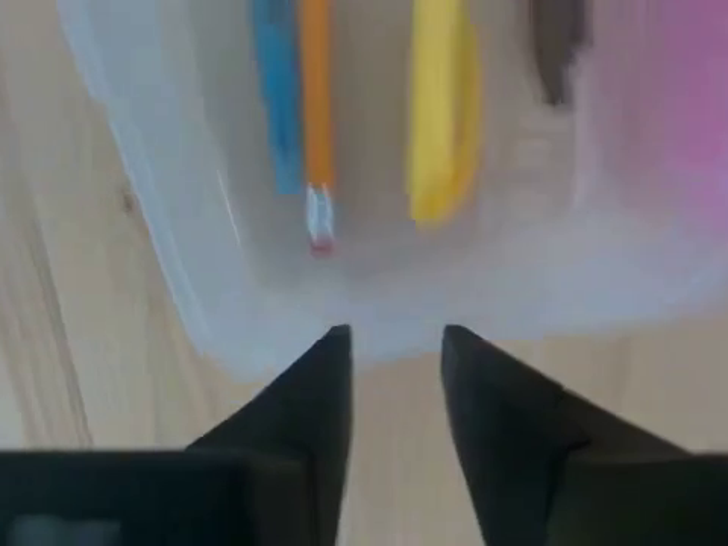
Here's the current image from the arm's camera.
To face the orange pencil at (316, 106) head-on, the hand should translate 19 mm to the left and 51 mm up.
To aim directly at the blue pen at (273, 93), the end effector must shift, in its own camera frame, up.
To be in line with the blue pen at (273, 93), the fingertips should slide 30 mm to the left.
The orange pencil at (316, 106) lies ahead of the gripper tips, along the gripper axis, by 40 mm.
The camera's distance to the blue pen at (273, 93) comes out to 127 mm.
